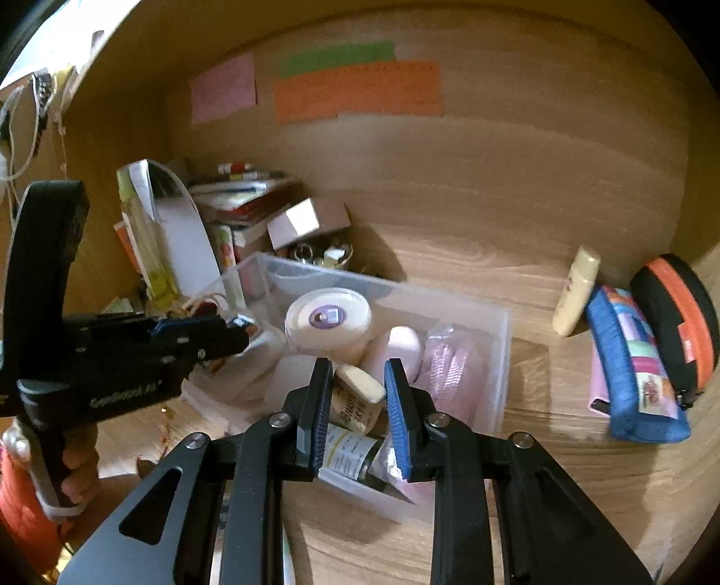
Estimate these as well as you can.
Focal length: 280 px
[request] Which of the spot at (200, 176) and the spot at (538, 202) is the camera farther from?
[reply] the spot at (200, 176)
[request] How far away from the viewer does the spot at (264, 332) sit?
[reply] 22.3 cm
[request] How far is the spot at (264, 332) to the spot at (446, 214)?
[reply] 22.6 cm
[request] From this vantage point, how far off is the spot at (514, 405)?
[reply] 19.9 cm
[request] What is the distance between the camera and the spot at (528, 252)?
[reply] 27.0 cm
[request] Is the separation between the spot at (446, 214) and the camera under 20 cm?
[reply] no
